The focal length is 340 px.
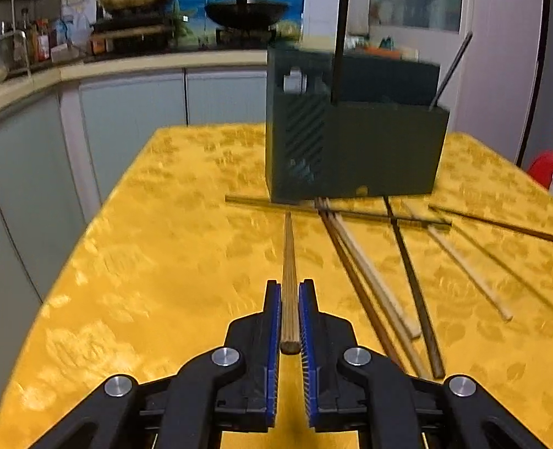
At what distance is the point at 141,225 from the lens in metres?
0.33

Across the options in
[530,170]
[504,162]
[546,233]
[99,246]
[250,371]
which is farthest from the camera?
[530,170]

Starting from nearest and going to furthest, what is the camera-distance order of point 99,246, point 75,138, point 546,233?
point 99,246 → point 546,233 → point 75,138

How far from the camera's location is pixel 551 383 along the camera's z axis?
0.544 ft

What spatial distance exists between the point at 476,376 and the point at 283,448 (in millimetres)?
137

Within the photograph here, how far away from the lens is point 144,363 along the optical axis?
0.649 ft

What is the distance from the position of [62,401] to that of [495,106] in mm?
1116

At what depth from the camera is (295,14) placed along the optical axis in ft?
4.36

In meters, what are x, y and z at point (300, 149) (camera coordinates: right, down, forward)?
(0.024, -0.078, 0.345)

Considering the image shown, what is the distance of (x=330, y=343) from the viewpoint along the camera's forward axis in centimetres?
7.9

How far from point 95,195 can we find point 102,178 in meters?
0.08

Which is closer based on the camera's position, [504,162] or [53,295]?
[53,295]

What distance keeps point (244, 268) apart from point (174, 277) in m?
0.06

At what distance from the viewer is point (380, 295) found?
0.834 feet

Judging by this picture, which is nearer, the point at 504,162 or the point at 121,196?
the point at 121,196

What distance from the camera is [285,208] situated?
36.8cm

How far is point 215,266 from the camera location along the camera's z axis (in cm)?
28.5

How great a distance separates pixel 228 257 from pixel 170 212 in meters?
0.11

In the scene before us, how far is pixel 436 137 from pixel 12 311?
37.51 inches

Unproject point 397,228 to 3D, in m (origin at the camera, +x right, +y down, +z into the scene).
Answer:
(0.125, 0.005, 0.335)

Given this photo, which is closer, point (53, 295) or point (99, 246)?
point (53, 295)

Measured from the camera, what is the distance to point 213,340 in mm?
219

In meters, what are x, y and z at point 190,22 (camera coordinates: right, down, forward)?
(-0.395, -0.902, 1.295)
